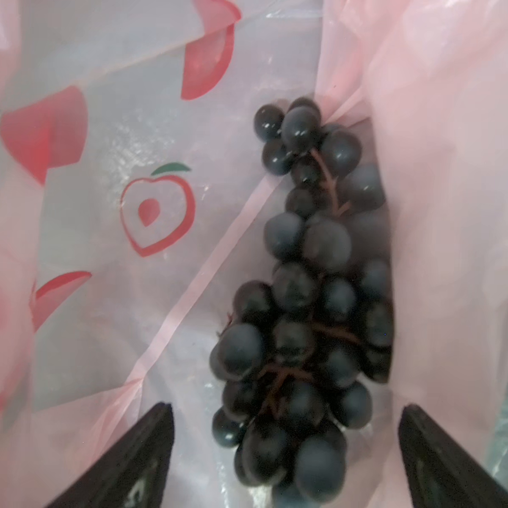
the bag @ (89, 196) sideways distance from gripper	left by 12.7 cm
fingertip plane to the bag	12.2 cm
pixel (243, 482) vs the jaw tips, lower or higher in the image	lower
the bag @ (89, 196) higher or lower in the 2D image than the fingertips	higher
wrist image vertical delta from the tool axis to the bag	up by 3.5 cm
